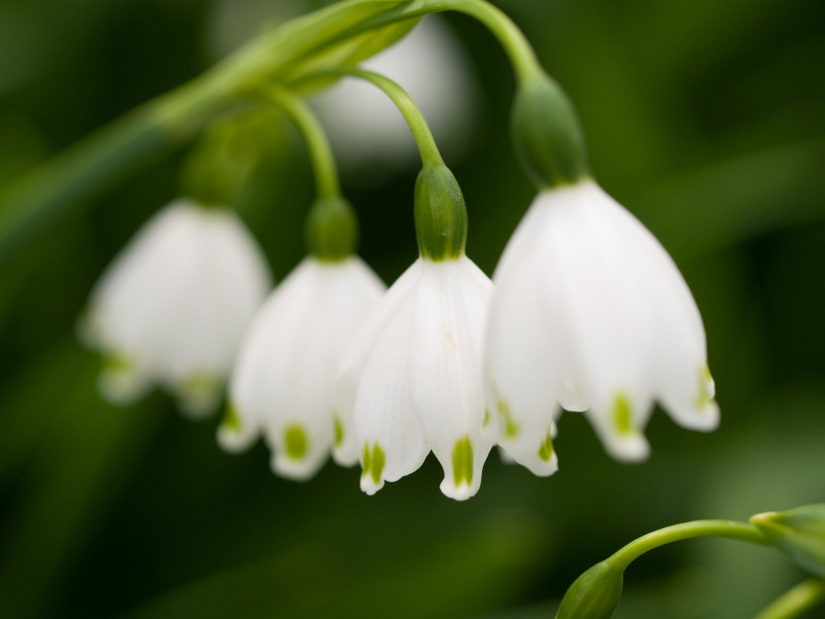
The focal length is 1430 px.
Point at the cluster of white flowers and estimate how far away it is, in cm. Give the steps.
Pixel: (429, 320)
Endpoints: (82, 329), (696, 309)
Size in pixels = sqrt((696 - 82)^2 + (329 - 309)^2) = 614 px
Physical size ≈ 4.7 cm
Distance from the camera = focal length * physical size / size in pixels = 1430 * 4.7 / 614 = 10.9 cm
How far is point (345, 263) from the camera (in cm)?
13.2
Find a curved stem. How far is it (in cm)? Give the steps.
Pixel: (686, 535)
Endpoints: (606, 559), (753, 526)
Size in pixels = sqrt((753 - 606)^2 + (559 - 526)^2) = 151 px
Physical size ≈ 1.0 cm
Distance from the camera = focal length * physical size / size in pixels = 1430 * 1.0 / 151 = 9.5 cm
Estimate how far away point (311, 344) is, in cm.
12.8
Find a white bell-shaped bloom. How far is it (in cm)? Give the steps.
Pixel: (592, 329)
Endpoints: (569, 185), (614, 456)
Size in pixels = sqrt((614 - 569)^2 + (456 - 185)^2) = 275 px
Physical size ≈ 1.8 cm
Distance from the camera = focal length * physical size / size in pixels = 1430 * 1.8 / 275 = 9.4 cm
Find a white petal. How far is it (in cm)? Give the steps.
Pixel: (602, 313)
Endpoints: (575, 188), (632, 457)
Size in pixels = sqrt((632 - 575)^2 + (457 - 188)^2) = 275 px
Physical size ≈ 1.8 cm
Distance from the camera = focal length * physical size / size in pixels = 1430 * 1.8 / 275 = 9.4 cm
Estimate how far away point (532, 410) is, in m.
0.096
